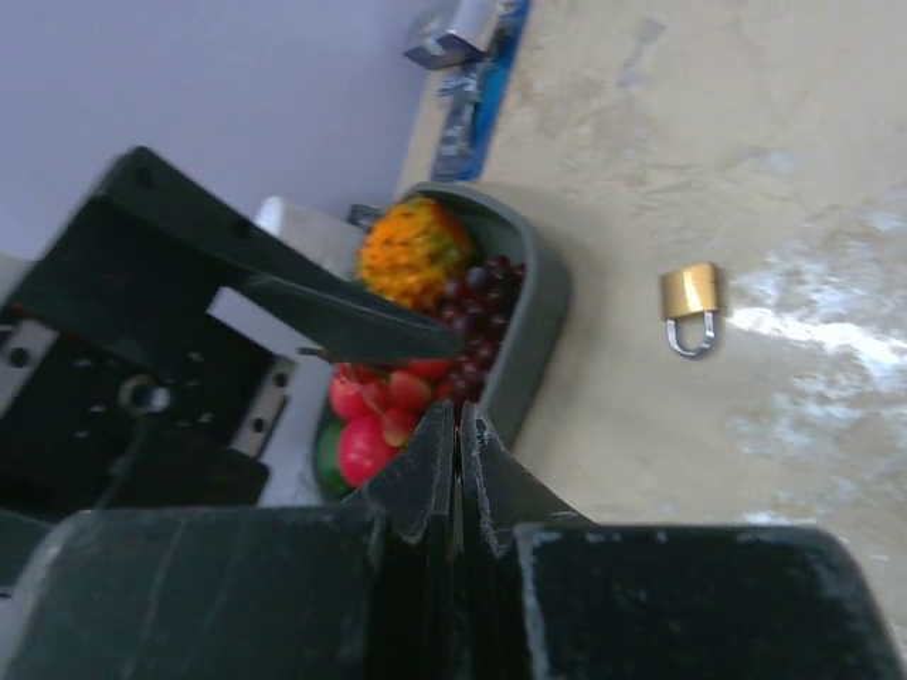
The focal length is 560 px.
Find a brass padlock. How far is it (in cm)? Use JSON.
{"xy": [690, 286], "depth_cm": 34.9}
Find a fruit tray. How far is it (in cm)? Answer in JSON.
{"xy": [515, 393], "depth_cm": 42.8}
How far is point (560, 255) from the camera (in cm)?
46.4
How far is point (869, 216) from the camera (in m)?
0.288
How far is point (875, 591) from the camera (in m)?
0.258
